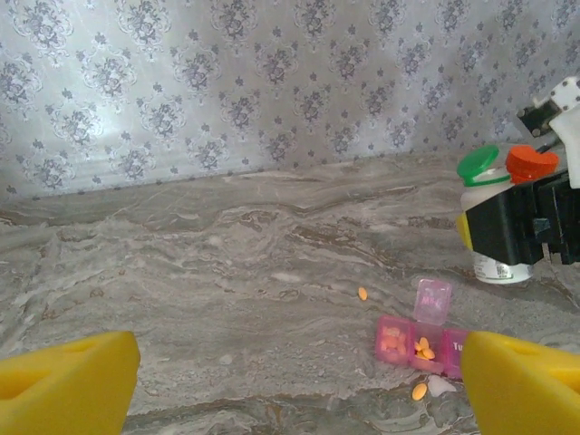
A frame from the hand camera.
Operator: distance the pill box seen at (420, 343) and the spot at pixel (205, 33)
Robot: about 18.3 inches
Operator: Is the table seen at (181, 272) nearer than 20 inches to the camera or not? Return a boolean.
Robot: true
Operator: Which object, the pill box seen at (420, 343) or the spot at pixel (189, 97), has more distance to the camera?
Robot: the spot at pixel (189, 97)
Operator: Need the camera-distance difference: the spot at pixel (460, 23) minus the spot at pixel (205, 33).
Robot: about 3.7 inches
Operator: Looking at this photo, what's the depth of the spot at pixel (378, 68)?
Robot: about 22.8 inches
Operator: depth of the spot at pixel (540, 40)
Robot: about 25.0 inches
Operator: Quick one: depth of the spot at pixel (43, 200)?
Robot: about 20.6 inches
